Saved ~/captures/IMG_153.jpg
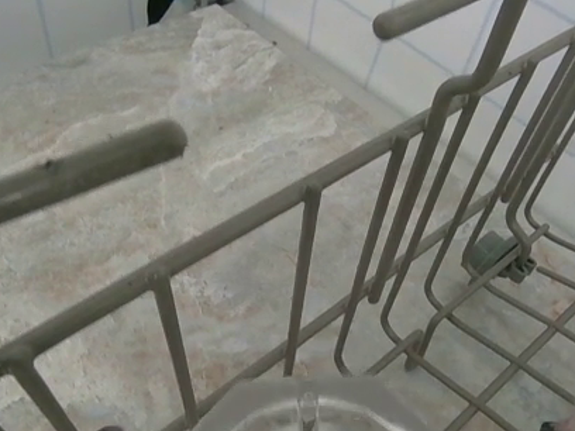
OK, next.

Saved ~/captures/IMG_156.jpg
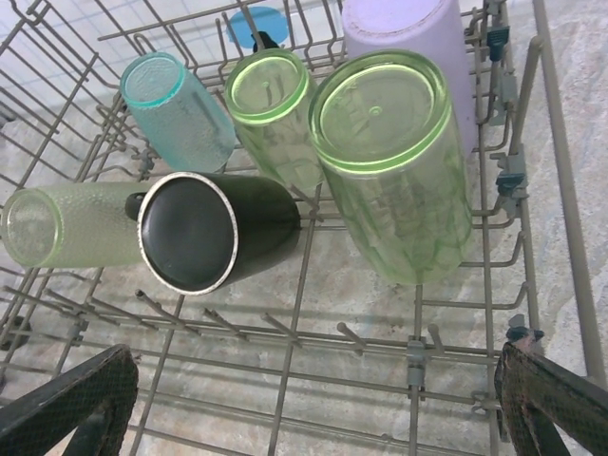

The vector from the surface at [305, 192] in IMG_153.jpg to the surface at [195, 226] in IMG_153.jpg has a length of 21.1 centimetres.
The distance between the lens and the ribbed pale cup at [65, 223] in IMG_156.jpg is 25.9 centimetres.
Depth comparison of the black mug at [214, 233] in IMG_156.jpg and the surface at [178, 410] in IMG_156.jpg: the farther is the surface at [178, 410] in IMG_156.jpg.
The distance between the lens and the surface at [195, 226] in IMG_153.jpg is 32.6 centimetres.
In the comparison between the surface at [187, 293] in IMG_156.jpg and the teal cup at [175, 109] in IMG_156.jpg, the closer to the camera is the surface at [187, 293] in IMG_156.jpg.
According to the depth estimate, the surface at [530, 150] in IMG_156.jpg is 31.8 centimetres from the camera.
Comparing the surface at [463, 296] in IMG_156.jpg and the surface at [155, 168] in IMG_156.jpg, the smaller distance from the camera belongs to the surface at [463, 296] in IMG_156.jpg.
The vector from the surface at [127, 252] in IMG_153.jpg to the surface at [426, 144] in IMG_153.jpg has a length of 20.9 centimetres.
